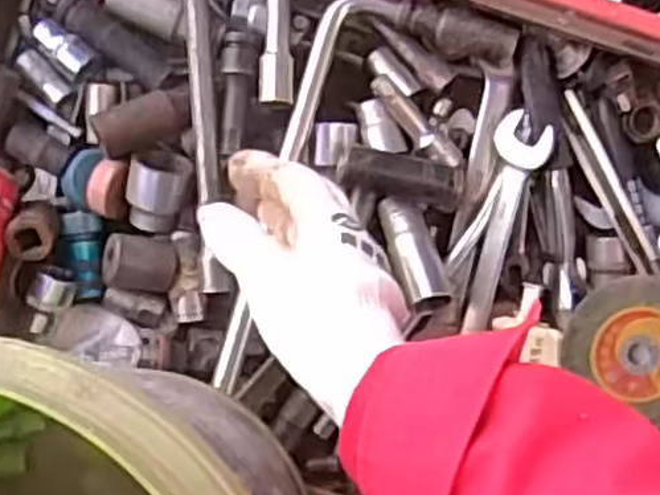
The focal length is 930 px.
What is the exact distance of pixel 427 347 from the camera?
0.410 metres

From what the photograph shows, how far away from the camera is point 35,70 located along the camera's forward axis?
0.597 metres

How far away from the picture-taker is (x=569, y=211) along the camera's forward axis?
0.588 meters

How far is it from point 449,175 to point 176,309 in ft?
0.643

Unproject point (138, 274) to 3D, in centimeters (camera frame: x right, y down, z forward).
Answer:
(-12.0, 1.7, 59.9)

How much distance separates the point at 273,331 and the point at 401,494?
9.5 centimetres

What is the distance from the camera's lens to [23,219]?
22.50 inches

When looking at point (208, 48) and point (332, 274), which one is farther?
point (208, 48)

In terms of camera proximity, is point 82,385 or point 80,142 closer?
point 82,385

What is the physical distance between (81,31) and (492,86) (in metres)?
0.264

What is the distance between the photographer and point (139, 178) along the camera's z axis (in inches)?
23.21

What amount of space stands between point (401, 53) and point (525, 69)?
3.20 inches

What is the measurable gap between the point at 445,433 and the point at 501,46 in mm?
272

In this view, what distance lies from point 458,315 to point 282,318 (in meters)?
0.210

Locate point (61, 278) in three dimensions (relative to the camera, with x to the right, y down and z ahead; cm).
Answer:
(-16.4, 1.9, 59.0)

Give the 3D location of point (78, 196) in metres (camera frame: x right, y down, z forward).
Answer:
(-0.156, -0.032, 0.597)

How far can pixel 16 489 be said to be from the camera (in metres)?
0.545

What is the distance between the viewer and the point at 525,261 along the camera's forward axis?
614 millimetres

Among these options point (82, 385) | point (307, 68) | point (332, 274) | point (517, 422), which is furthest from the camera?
point (307, 68)

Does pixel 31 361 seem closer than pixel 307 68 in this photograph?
Yes

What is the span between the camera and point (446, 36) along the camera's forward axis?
1.872ft

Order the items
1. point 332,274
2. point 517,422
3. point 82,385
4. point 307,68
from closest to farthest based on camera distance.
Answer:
point 82,385 → point 517,422 → point 332,274 → point 307,68

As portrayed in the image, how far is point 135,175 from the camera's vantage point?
0.589 meters
